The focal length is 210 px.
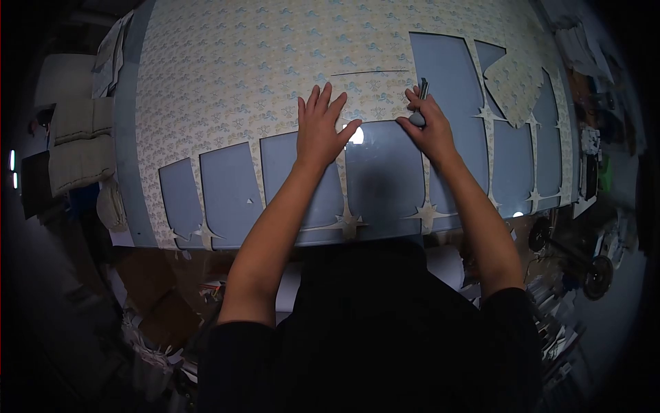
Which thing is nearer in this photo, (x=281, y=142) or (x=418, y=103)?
(x=418, y=103)

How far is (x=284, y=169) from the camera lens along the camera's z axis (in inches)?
18.34

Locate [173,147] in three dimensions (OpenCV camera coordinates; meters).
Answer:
(-0.435, -0.156, 0.453)

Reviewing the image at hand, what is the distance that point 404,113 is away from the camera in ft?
1.294

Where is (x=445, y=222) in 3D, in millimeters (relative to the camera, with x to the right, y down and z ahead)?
(273, 44, 446)

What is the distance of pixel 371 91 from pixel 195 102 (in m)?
0.436

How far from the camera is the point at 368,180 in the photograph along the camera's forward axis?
0.440 metres

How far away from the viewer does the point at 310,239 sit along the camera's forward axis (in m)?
0.488

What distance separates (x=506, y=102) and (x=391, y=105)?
1.085 ft

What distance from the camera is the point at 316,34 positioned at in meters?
0.360

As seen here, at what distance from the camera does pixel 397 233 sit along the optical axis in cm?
46.3

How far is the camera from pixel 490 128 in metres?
0.376

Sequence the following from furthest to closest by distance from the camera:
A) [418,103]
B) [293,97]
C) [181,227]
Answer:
1. [181,227]
2. [293,97]
3. [418,103]

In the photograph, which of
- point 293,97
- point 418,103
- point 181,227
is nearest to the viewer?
point 418,103

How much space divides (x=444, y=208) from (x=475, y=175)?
121 mm

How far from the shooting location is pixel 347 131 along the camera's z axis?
39.8 centimetres

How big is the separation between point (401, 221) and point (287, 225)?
25.6 centimetres

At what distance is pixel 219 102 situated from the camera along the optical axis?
419mm

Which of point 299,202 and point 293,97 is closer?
point 299,202

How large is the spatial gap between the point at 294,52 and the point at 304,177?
0.956 ft

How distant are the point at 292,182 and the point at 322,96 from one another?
0.180 m

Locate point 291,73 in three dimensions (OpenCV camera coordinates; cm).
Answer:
(-8.4, -28.4, 39.3)
